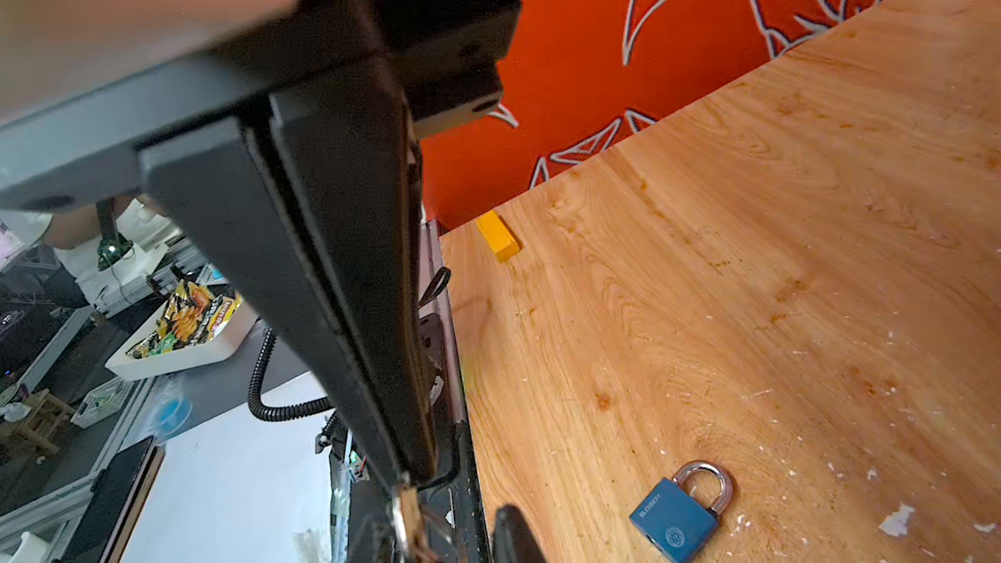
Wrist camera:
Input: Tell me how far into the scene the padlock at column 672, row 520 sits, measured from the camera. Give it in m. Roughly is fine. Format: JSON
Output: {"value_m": 0.30}
